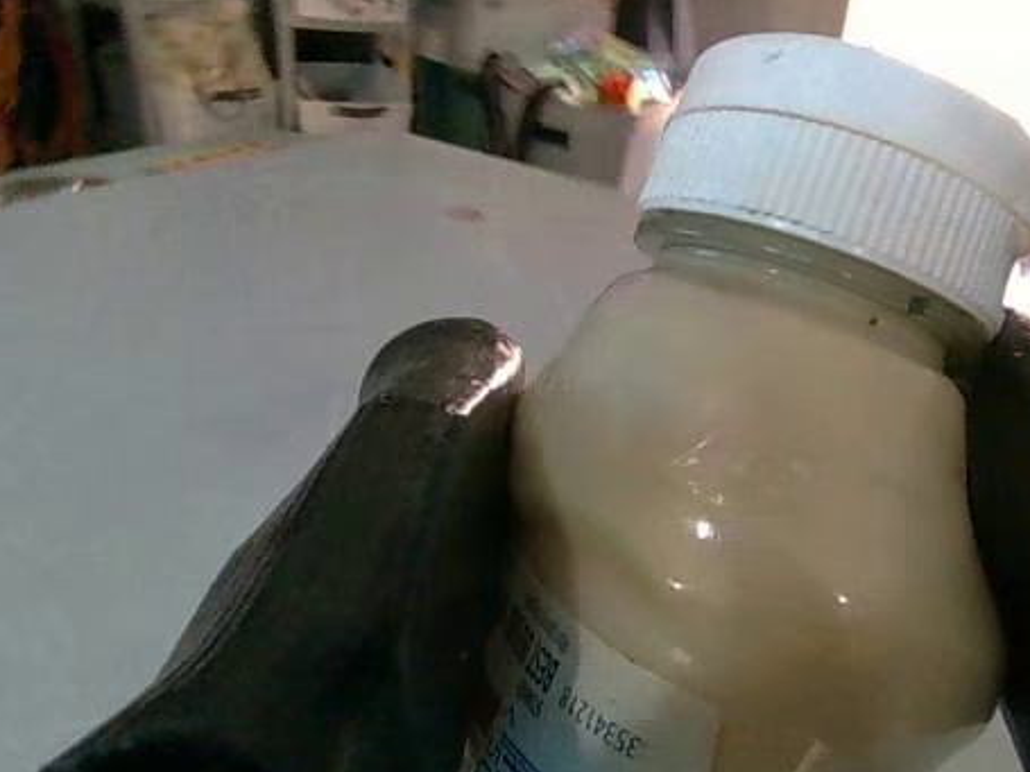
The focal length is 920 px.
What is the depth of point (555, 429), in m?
0.075
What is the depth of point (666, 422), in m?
0.070
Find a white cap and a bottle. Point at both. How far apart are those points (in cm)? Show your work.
White cap: at (811, 139), depth ≈ 7.2 cm
Bottle: at (745, 644), depth ≈ 6.3 cm
Gap in the image plane ≈ 3.7 cm
Depth gap = 7.2 − 6.3 = 0.9 cm
Straight-line distance = √(gap in the image plane² + depth gap²) = √(3.7² + 0.9²) = 3.8 cm
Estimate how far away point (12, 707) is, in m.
0.219
